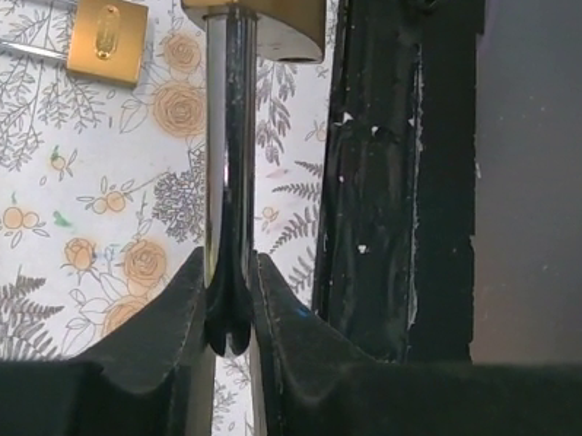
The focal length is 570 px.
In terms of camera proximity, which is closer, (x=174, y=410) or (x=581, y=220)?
(x=174, y=410)

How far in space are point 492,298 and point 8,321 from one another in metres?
0.343

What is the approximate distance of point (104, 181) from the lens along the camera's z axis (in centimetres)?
34.8

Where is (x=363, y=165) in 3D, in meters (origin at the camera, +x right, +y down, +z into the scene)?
(0.053, -0.039, 0.430)

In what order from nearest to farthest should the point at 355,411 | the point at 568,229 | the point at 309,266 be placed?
the point at 355,411
the point at 309,266
the point at 568,229

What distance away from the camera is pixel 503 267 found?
46.4 cm

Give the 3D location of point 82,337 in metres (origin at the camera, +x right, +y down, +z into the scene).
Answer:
(-0.122, 0.070, 0.327)

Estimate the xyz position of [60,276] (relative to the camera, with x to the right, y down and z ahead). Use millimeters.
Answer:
(-136, 35, 328)

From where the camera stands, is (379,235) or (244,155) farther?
(379,235)

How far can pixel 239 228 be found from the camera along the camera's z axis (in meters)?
0.109

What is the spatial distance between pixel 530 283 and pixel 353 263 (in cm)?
15.8

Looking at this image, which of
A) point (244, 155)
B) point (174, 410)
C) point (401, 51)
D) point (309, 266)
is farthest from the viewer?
point (401, 51)

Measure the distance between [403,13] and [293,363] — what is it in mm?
447

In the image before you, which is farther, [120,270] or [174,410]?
[120,270]

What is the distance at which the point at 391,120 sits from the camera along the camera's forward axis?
0.449m

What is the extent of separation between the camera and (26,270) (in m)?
0.321

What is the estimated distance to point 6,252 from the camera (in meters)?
0.318

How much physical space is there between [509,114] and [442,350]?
0.212m

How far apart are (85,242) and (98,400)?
31.7 cm

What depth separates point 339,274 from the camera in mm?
406

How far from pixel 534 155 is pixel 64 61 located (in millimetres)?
384

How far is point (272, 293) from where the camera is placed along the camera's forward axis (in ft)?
0.361

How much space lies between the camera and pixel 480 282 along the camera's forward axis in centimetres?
45.3
